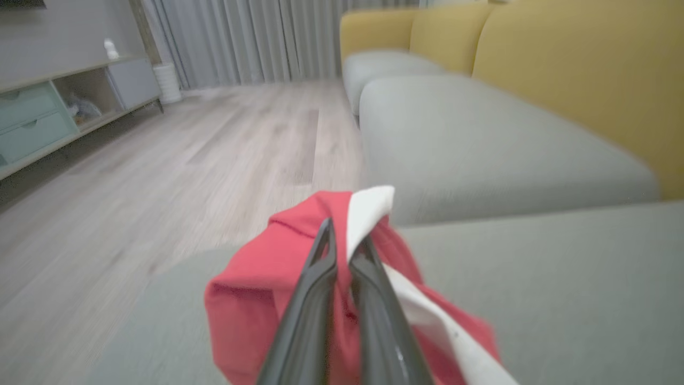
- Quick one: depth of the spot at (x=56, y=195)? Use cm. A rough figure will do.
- 125 centimeters
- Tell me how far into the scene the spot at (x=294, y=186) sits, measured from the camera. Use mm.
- 1181 millimeters
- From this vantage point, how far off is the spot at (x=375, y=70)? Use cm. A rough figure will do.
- 152 centimeters
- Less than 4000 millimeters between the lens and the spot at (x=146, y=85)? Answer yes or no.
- yes
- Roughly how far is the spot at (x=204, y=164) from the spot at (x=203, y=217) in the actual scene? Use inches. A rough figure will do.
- 20 inches
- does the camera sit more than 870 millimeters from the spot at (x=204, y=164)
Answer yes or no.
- yes
